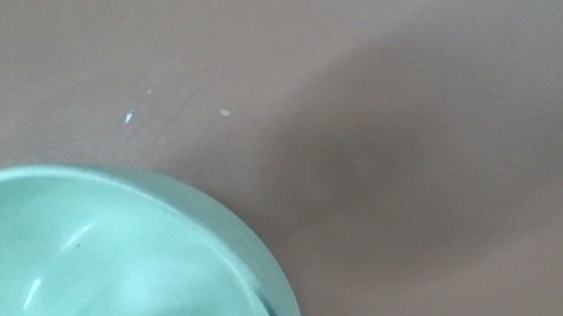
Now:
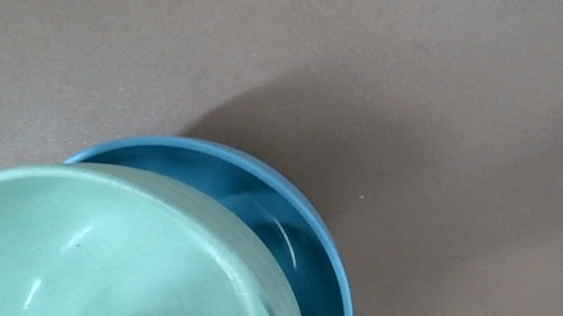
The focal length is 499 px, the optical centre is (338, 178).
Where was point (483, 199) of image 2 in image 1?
[315, 271]
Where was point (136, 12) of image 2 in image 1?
[66, 150]
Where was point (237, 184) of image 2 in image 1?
hidden
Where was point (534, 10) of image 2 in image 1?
[333, 144]
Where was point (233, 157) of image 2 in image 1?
hidden
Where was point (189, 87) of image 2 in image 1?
hidden
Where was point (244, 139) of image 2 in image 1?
hidden
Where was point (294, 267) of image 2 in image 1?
out of view
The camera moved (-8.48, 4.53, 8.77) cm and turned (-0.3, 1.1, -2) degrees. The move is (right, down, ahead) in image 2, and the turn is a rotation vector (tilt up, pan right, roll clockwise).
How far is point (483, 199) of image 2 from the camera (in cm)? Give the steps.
Match in image 1: (315, 271)
Lens distortion: small
Corrected for the turn = (315, 271) rotated by (0.3, -1.1, 2) degrees = (302, 267)
Disparity in x = 302 - 483 = -181 px
Pixels from centre = 302 - 338 = -36 px
Depth = (focal length * move right - pixels from centre * move ahead) / disparity = (499 * (-8.48) - (-36) * 8.77) / (-181) = (-4231.52 - (-315.72)) / (-181) = -3915.8 / (-181) = 21.6 cm
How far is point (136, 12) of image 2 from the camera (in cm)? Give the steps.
Match in image 1: (66, 150)
Lens distortion: small
Corrected for the turn = (66, 150) rotated by (0.3, -1.1, 2) degrees = (55, 137)
Disparity in y = 137 - 12 = 125 px
Pixels from centre = 137 - 178 = -41 px
Depth = (focal length * move down - pixels from centre * move ahead) / disparity = (499 * 4.53 - (-41) * 8.77) / 125 = (2260.47 - (-359.57)) / 125 = 2620.04 / 125 = 21.0 cm
